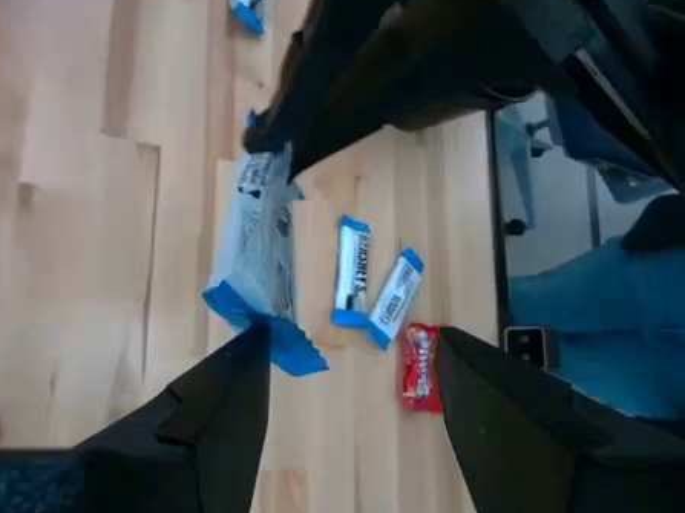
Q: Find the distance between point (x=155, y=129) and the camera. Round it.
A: 36 centimeters
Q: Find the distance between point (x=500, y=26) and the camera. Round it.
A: 11 centimeters
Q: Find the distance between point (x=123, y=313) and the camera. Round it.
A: 32 centimeters
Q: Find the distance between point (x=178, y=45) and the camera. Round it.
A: 38 centimeters
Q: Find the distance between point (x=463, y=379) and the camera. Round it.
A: 9 centimeters
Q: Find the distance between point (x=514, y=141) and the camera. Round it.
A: 179 centimeters
